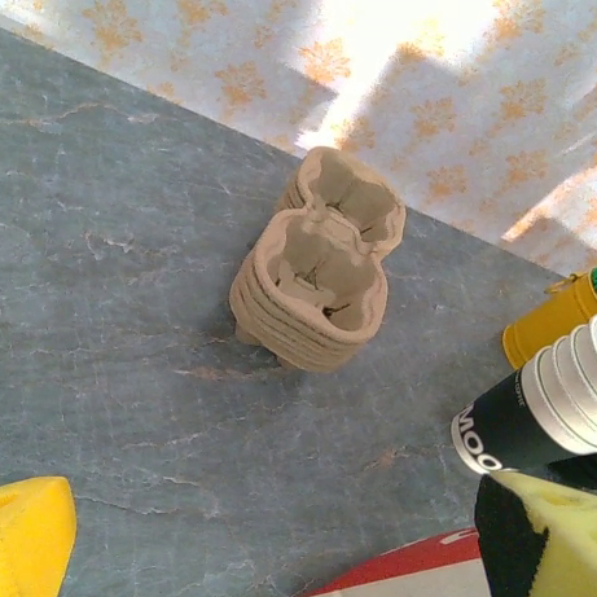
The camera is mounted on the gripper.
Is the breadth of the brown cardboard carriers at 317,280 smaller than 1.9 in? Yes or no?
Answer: No.
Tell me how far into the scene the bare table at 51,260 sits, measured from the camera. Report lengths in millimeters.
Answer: It's about 381 mm away.
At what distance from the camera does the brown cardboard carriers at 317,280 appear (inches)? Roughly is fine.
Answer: Approximately 17 in.
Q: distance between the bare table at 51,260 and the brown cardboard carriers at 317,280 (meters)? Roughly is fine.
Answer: My estimate is 0.21 m.
